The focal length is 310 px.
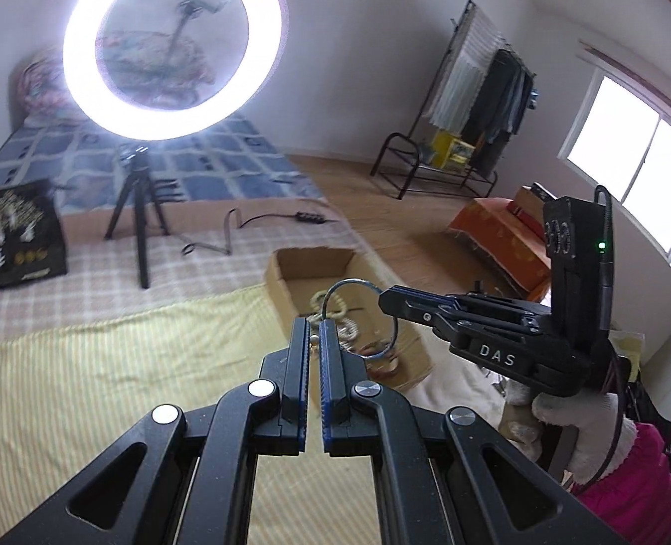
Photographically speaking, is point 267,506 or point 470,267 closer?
point 267,506

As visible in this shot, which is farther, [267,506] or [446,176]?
[446,176]

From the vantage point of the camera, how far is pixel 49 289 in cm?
29.9

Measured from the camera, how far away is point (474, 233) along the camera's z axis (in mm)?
1682

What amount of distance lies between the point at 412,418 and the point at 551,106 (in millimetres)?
3638

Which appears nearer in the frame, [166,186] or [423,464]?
[423,464]

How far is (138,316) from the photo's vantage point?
1.141 feet

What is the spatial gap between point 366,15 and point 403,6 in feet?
1.057

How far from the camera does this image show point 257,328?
1.383ft

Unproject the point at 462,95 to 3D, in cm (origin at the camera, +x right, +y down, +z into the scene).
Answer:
(93.6, -123.1, 178.6)

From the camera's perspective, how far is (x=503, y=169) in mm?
2858

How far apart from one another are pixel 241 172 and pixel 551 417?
0.852m

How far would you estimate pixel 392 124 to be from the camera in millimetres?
2176

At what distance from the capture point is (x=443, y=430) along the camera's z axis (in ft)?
0.226

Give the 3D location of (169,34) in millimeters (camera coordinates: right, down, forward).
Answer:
(-181, -264, 226)

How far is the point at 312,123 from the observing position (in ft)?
5.994

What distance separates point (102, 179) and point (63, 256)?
12.68 inches

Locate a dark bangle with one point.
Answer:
[361,319]
